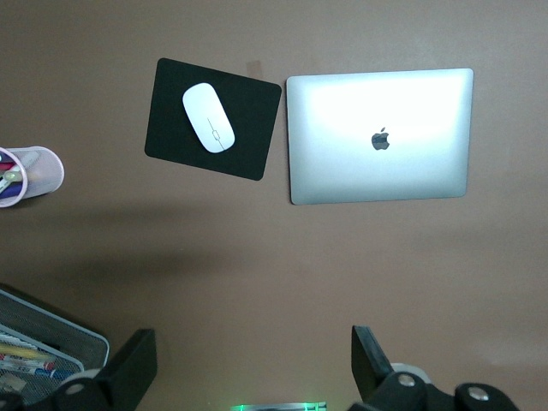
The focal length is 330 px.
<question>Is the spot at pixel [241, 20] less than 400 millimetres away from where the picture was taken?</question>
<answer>No</answer>
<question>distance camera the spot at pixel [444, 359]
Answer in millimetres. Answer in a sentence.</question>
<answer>The spot at pixel [444, 359] is at a depth of 643 millimetres.</answer>
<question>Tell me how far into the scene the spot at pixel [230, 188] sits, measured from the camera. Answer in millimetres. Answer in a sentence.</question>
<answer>Seen from the camera, the spot at pixel [230, 188] lies at a depth of 577 millimetres.</answer>
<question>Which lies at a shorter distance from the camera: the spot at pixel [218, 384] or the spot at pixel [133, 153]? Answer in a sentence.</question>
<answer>Of the spot at pixel [218, 384] and the spot at pixel [133, 153], the shallower in depth is the spot at pixel [133, 153].</answer>
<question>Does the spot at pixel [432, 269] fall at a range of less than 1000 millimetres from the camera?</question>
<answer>Yes</answer>
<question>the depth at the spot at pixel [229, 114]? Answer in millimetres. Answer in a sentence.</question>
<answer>In camera coordinates, the spot at pixel [229, 114] has a depth of 549 millimetres.</answer>
